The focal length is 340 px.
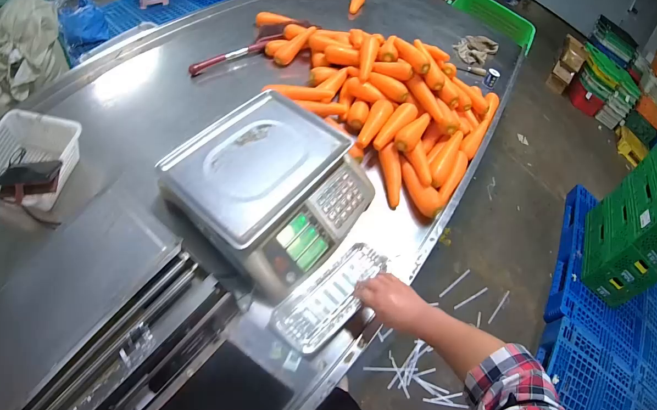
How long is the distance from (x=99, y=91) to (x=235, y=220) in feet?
2.28

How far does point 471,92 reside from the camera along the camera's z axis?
0.97 m

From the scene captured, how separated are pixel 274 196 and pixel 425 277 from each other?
1.18 meters

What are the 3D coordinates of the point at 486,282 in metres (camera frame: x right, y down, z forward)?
(0.823, 0.410, 1.587)

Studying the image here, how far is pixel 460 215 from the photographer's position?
184.2 centimetres

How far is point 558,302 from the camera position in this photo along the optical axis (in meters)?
1.49

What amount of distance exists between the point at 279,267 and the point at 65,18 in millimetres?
2136

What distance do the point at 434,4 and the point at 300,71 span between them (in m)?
1.18

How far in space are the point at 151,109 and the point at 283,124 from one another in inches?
15.55

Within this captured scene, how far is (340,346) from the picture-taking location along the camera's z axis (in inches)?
22.45

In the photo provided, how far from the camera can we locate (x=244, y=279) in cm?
56.0

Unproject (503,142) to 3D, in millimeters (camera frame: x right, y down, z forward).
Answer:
(1319, -443, 2261)

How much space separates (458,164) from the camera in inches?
32.30

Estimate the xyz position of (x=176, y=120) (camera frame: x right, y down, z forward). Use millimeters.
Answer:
(-388, -213, 780)

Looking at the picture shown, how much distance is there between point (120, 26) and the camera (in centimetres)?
191.7

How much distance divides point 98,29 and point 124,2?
626 millimetres

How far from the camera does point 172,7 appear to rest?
7.251 feet

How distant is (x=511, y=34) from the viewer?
5.439 feet
